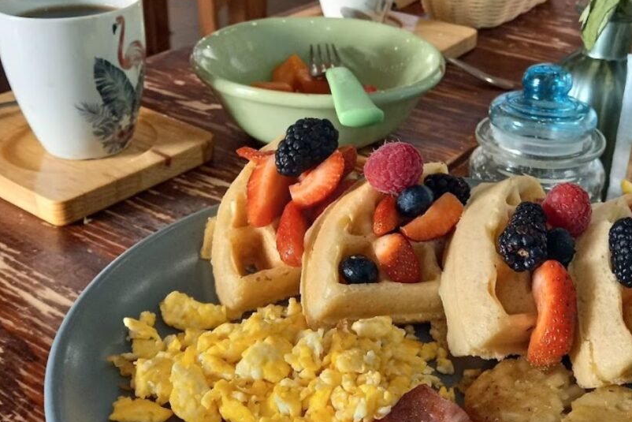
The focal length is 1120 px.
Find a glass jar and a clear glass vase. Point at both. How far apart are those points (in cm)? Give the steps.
Glass jar: pixel (540, 134), depth ≈ 63.6 cm
Clear glass vase: pixel (604, 77), depth ≈ 68.0 cm
Gap in the image plane ≈ 5.9 cm
Depth gap = 68.0 - 63.6 = 4.4 cm
Straight-line distance = √(gap in the image plane² + depth gap²) = √(5.9² + 4.4²) = 7.4 cm
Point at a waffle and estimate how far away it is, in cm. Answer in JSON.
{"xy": [630, 315], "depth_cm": 54.3}
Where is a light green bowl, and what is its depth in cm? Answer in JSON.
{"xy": [296, 34], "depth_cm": 75.5}
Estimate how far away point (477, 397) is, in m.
0.528
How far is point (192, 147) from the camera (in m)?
0.681
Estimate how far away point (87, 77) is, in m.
0.631
